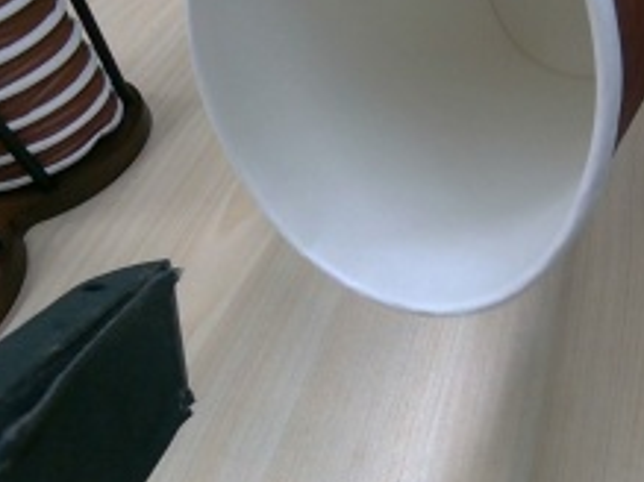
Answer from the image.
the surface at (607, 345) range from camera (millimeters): 200
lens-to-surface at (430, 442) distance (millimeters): 198
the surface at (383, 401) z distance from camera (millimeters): 212
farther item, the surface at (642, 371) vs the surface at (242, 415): surface at (242, 415)
